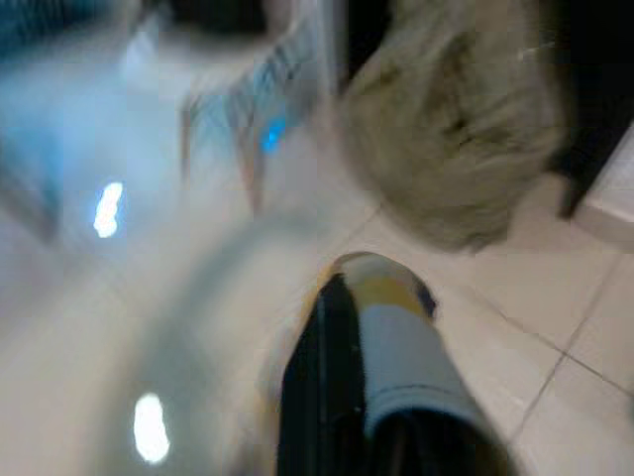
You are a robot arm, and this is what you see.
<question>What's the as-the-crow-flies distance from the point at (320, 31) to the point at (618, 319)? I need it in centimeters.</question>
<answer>94.0cm</answer>
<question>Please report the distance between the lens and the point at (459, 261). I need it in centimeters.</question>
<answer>97.7cm</answer>
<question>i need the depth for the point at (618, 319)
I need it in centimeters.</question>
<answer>87.1cm</answer>
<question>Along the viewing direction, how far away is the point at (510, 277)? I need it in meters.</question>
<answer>0.942m</answer>
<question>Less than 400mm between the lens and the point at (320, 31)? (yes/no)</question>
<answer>no</answer>
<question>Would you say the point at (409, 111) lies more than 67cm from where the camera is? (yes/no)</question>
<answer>yes</answer>
